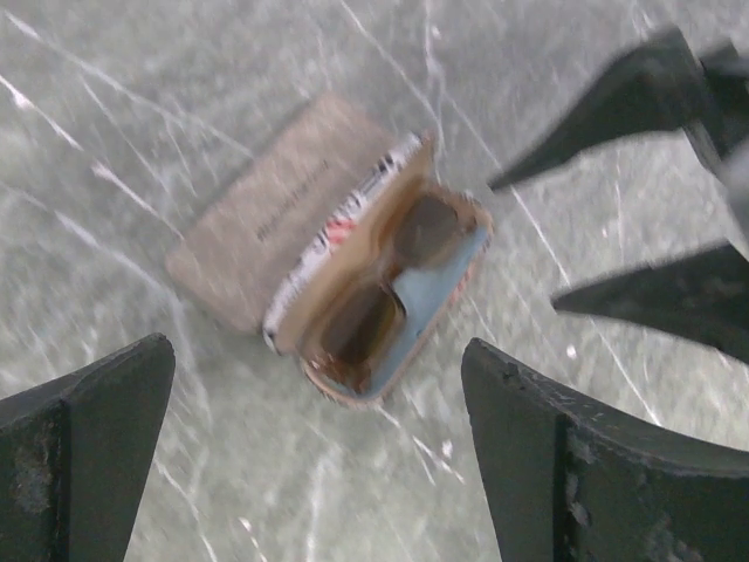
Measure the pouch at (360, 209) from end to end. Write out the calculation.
Actual size ≈ 14.4 cm
Opposite edges: (266, 342), (413, 135)
Size in pixels = √((413 − 266)² + (342 − 135)²) = 254 px
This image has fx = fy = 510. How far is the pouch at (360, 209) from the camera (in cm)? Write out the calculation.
Distance = focal length × actual size / size in pixels = 510 × 14.4 / 254 = 28.9 cm
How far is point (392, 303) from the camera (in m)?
0.307
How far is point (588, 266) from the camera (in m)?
0.367
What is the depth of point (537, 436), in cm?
9.3
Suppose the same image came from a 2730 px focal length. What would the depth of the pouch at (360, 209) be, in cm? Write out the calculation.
Distance = focal length × actual size / size in pixels = 2730 × 14.4 / 254 = 154.8 cm
